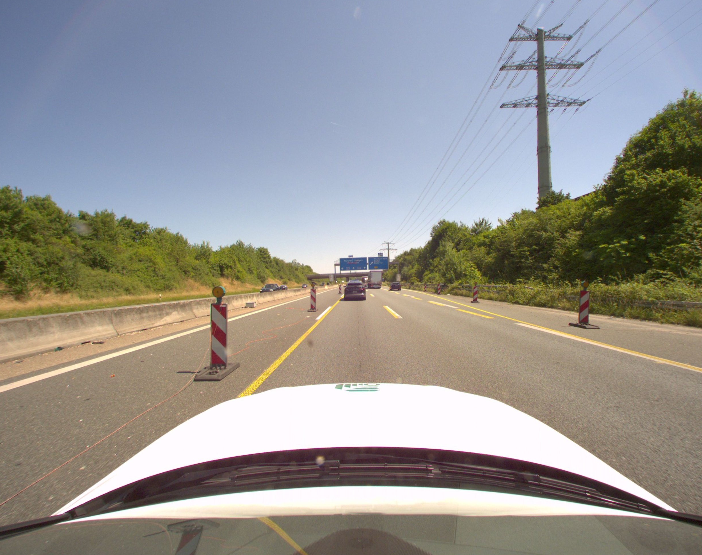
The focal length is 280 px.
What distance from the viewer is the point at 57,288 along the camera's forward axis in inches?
1094

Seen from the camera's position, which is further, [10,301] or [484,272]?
[484,272]

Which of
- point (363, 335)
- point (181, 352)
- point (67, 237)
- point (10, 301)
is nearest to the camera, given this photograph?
point (181, 352)

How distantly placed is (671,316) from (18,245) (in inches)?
1789

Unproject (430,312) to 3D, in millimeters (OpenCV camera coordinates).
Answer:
(3871, 1681, 13377)

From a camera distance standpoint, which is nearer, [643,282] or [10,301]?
[643,282]

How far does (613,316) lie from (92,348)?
58.9ft

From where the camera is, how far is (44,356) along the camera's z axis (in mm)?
6097

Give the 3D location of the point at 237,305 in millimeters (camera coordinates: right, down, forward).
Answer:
(-6958, 1715, 17102)

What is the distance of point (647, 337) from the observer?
7225 millimetres

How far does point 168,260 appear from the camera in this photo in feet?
157

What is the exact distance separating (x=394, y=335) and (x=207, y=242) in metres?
65.9

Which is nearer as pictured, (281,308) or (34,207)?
(281,308)

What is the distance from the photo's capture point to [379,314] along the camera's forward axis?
41.6ft

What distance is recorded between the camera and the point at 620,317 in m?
11.1

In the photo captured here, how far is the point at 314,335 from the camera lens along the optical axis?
8.05 m

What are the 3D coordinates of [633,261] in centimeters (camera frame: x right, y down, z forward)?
(1503, -84, 1460)

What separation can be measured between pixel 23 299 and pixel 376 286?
50117mm

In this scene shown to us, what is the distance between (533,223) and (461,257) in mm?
11018

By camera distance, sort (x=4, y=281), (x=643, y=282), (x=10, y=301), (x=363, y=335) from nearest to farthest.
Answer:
(x=363, y=335), (x=643, y=282), (x=10, y=301), (x=4, y=281)

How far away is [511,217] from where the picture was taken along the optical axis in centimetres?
3364

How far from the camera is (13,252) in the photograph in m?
24.8

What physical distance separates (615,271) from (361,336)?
649 inches
